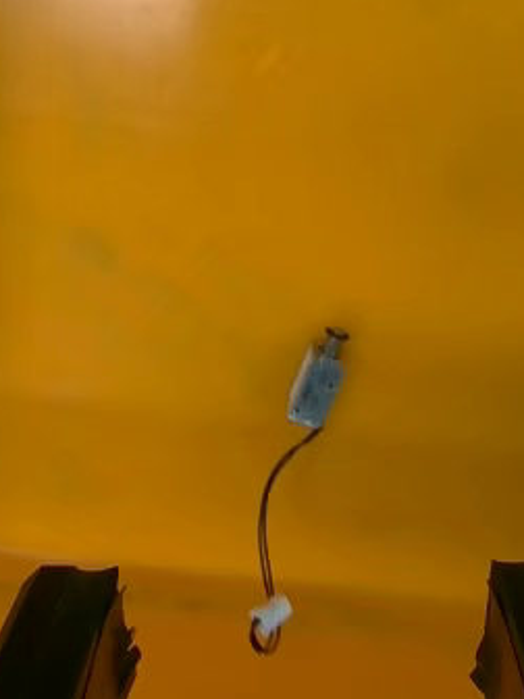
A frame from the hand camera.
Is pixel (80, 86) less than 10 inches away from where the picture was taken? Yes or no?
yes

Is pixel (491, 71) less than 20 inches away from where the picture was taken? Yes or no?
yes

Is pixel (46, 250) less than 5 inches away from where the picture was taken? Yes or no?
no

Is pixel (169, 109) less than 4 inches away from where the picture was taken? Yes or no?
no

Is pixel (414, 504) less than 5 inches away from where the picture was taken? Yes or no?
no

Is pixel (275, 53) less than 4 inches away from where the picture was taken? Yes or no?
no

